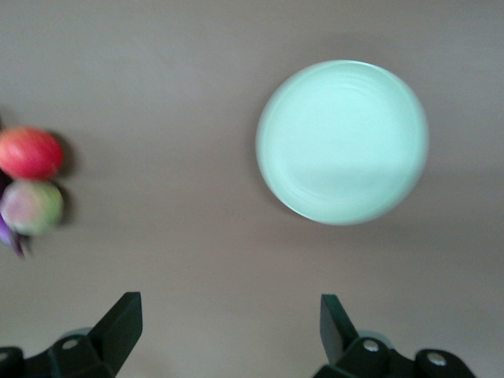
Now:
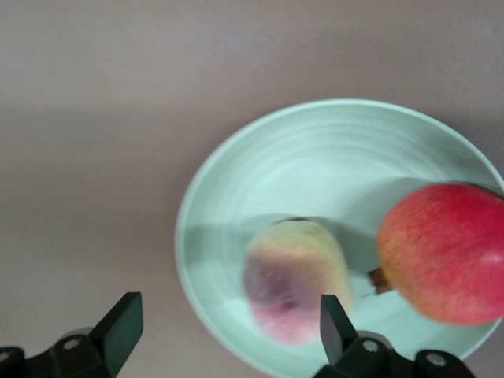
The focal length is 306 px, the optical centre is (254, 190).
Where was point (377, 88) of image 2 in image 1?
[368, 57]
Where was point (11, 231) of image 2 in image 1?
[151, 156]
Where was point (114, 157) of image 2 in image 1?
[228, 102]
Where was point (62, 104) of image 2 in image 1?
[198, 73]
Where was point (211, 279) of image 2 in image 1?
[285, 167]
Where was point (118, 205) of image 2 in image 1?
[228, 131]
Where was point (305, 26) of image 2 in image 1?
[334, 29]
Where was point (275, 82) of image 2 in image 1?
[319, 56]
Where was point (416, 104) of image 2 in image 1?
[386, 64]
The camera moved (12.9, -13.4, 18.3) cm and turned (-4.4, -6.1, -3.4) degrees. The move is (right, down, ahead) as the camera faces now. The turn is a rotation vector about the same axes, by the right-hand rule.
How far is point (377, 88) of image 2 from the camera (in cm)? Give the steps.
Match in image 1: (368, 57)
Lens distortion: small
Corrected for the turn = (368, 57) rotated by (4.4, 6.1, 3.4) degrees = (421, 29)
Shift in y = 29 − 88 = -59 px
Pixels from centre = 29 − 190 = -161 px
Depth = (focal length × move down − pixels from centre × move ahead) ÷ shift = (306 × (-13.4) − (-161) × 18.3) ÷ (-59) = (-4100.4 − (-2946.3)) ÷ (-59) = -1154.1 ÷ (-59) = 19.6 cm
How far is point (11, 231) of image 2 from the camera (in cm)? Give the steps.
Match in image 1: (151, 156)
Lens distortion: small
Corrected for the turn = (151, 156) rotated by (4.4, 6.1, 3.4) degrees = (188, 128)
Shift in x = 188 − 11 = 177 px
Pixels from centre = 188 − 254 = -66 px
Depth = (focal length × move right − pixels from centre × move ahead) ÷ shift = (306 × 12.9 − (-66) × 18.3) ÷ 177 = (3947.4 − (-1207.8)) ÷ 177 = 5155.2 ÷ 177 = 29.1 cm
